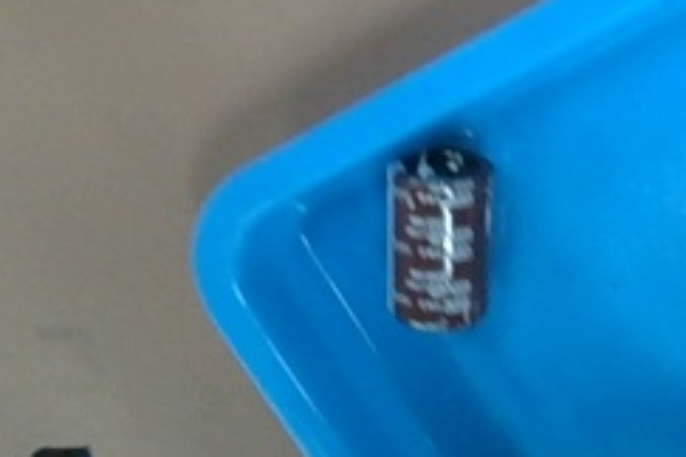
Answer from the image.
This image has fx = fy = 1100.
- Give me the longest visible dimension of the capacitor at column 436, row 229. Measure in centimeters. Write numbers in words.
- Five centimetres
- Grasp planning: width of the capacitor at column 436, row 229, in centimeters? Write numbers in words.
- Three centimetres
